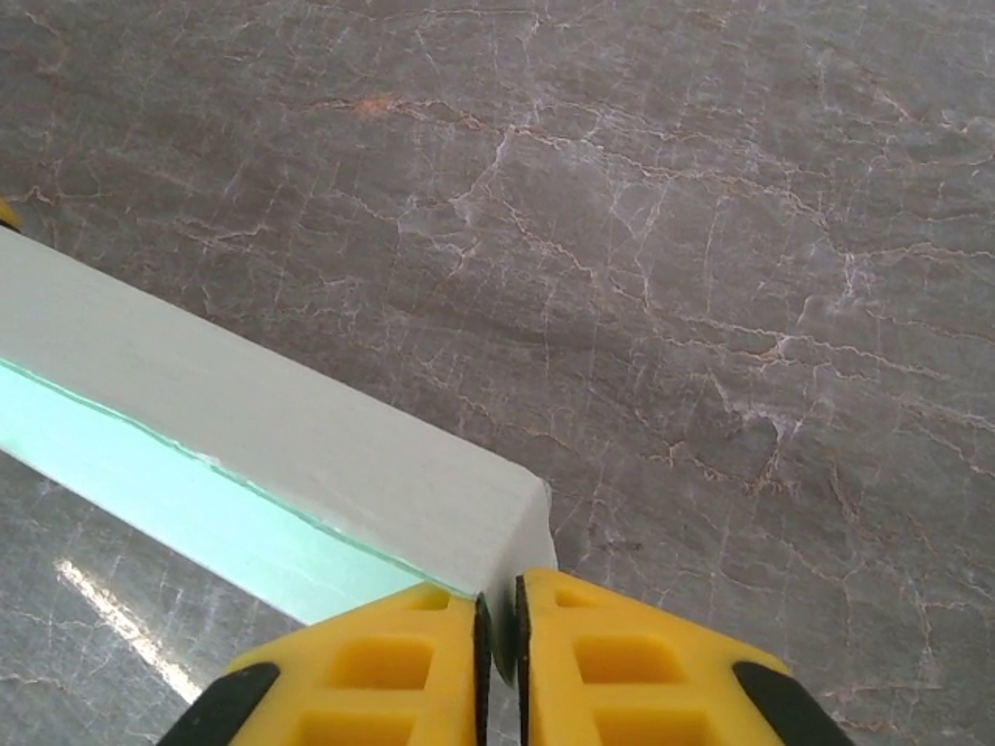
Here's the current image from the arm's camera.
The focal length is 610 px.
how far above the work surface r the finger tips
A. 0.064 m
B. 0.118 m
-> B. 0.118 m
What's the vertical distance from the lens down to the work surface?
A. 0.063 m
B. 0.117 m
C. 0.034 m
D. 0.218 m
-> D. 0.218 m
